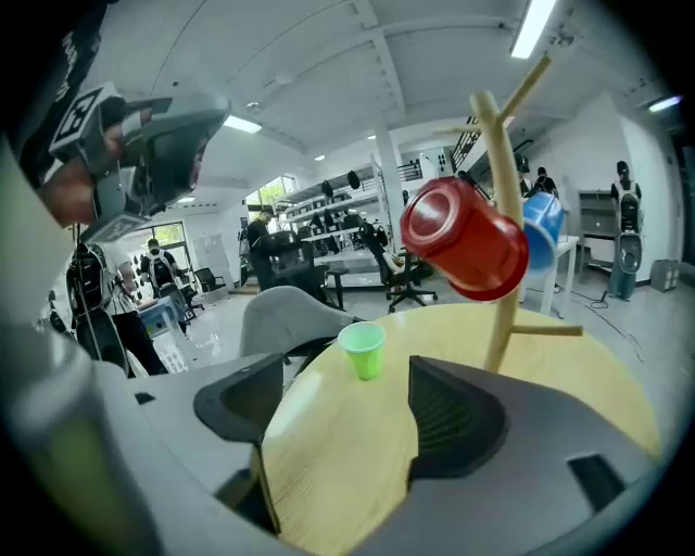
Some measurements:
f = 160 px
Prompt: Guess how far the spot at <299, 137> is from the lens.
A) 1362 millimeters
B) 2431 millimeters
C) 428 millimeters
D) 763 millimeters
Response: B) 2431 millimeters

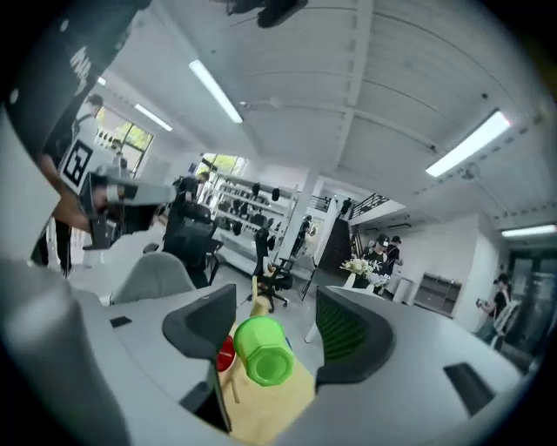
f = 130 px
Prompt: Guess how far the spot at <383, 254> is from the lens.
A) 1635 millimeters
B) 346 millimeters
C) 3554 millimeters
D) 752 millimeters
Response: A) 1635 millimeters

